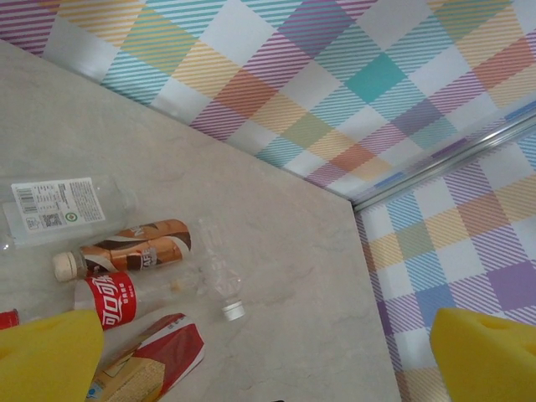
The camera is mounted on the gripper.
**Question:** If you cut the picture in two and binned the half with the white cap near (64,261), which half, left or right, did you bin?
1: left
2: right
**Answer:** 1

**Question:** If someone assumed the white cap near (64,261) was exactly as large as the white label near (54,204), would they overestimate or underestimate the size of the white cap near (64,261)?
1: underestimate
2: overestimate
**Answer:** 2

